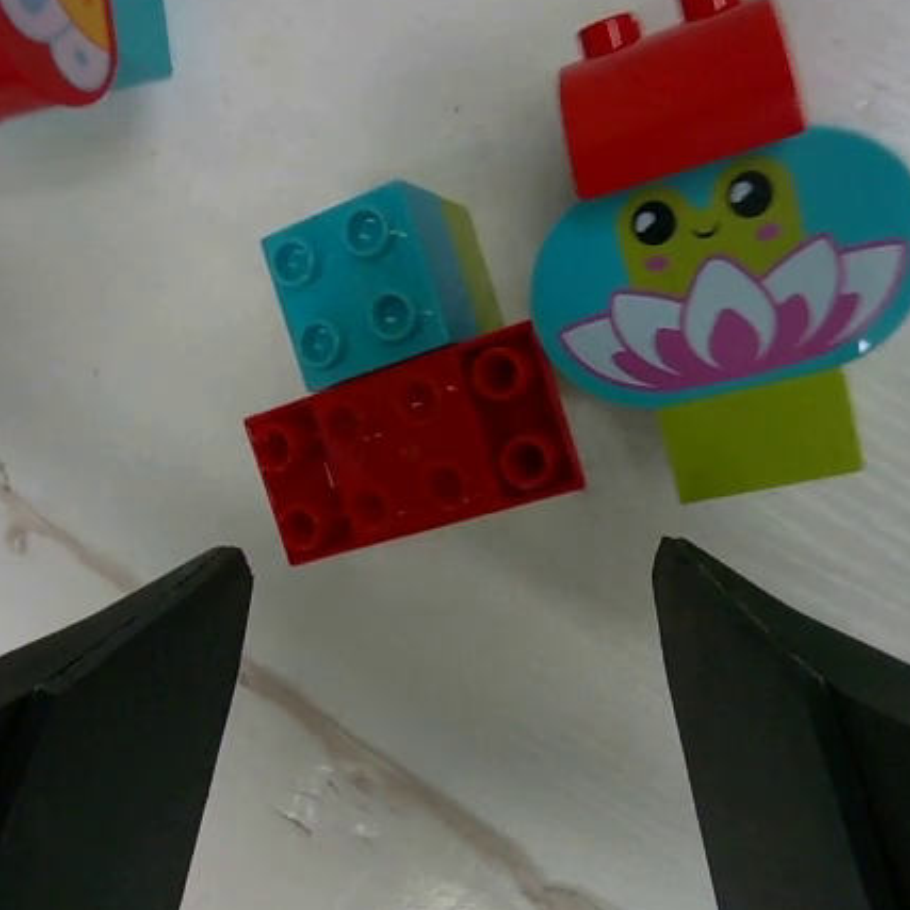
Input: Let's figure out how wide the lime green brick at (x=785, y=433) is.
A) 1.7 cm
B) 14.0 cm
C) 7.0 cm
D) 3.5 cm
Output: A)
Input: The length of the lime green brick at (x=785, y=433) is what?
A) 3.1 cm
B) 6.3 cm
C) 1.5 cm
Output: A)
